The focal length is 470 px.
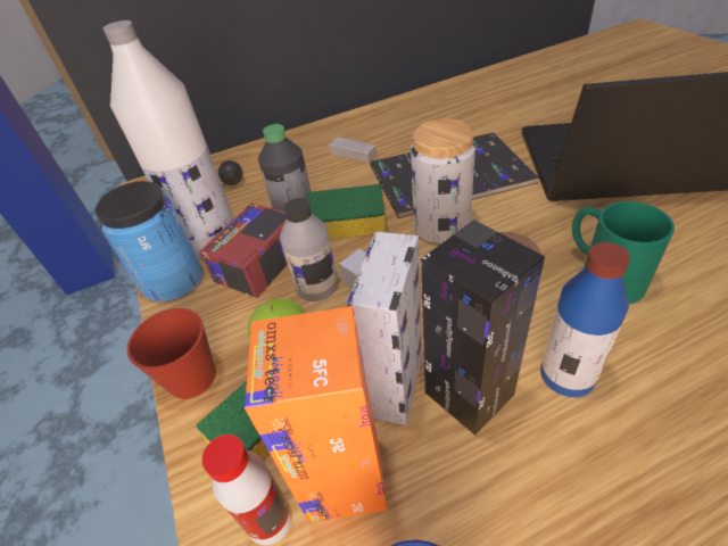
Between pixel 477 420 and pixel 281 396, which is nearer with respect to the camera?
pixel 281 396

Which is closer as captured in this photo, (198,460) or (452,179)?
(198,460)

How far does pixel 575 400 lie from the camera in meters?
0.483

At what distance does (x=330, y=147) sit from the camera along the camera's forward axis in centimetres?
86.4

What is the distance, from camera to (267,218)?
0.657 metres

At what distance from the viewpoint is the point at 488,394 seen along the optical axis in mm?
430

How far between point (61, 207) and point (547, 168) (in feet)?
5.018

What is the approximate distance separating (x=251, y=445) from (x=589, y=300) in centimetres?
33.0

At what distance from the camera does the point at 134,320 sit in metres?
1.646

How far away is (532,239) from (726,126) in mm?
263

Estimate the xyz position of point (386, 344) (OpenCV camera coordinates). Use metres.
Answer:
(0.018, 0.059, 0.391)

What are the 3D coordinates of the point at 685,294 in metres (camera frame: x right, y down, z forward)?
(0.382, 0.025, 0.564)

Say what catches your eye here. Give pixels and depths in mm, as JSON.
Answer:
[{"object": "bottle", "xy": [308, 251], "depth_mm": 559}, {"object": "jar", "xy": [441, 178], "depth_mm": 588}, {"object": "box", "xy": [477, 321], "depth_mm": 355}]

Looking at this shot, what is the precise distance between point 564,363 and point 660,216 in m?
0.217

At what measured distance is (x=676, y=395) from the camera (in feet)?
1.562

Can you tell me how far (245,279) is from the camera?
614mm

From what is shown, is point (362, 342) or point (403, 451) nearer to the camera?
point (362, 342)

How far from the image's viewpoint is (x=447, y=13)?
113.1cm
